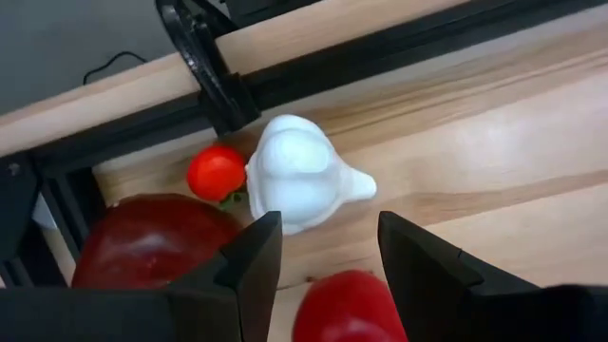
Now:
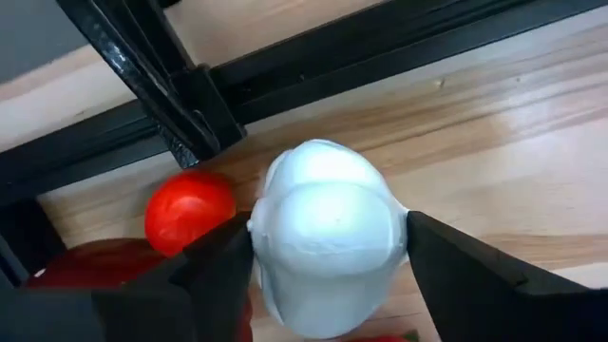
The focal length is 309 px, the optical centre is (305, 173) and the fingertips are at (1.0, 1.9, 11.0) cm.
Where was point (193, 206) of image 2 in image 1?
[222, 163]
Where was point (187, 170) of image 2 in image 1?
[216, 143]
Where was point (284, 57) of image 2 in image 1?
[288, 69]
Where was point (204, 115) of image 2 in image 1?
[237, 102]
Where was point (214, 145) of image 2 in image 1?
[241, 121]
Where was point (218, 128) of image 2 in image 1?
[245, 110]
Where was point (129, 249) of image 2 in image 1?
[173, 197]
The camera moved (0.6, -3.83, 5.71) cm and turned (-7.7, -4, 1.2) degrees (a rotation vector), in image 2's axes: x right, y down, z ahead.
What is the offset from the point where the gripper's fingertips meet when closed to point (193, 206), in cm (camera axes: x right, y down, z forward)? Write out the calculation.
Same point in image 1: (222, 163)
Lens distortion: small
With the camera's turn undone = (222, 163) rotated by (7.7, 4, -1.2) degrees = (243, 123)
Disparity in y = 123 - 206 = -83 px
Pixels from centre = 123 - 173 = -50 px
Depth = (focal length × move down - pixels from centre × move ahead) / disparity = (309 × (-3.83) - (-50) × 5.71) / (-83) = (-1183.47 - (-285.5)) / (-83) = -897.97 / (-83) = 10.8 cm
Right of the camera = (x - centre x) × depth / focal length = (193 - 305) × 10.8 / 309 = -3.9 cm
Down from the camera = (y - centre y) × depth / focal length = (206 - 173) × 10.8 / 309 = 1.2 cm
Offset = (right, down, depth) - fingertips = (-3.9, 1.2, 10.8) - (1.0, 1.9, 11.0) = (-4.9, -0.7, -0.2) cm
Between the fingers? maybe
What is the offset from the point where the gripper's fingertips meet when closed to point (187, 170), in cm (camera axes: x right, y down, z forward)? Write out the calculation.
Same point in image 1: (216, 143)
Lens distortion: small
With the camera's turn undone = (216, 143) rotated by (7.7, 4, -1.2) degrees = (236, 103)
Disparity in y = 103 - 170 = -67 px
Pixels from centre = 103 - 173 = -70 px
Depth = (focal length × move down - pixels from centre × move ahead) / disparity = (309 × (-3.83) - (-70) × 5.71) / (-67) = (-1183.47 - (-399.7)) / (-67) = -783.77 / (-67) = 11.7 cm
Right of the camera = (x - centre x) × depth / focal length = (187 - 305) × 11.7 / 309 = -4.5 cm
Down from the camera = (y - centre y) × depth / focal length = (170 - 173) × 11.7 / 309 = -0.1 cm
Offset = (right, down, depth) - fingertips = (-4.5, -0.1, 11.7) - (1.0, 1.9, 11.0) = (-5.5, -2.0, 0.7) cm
Between the fingers? no
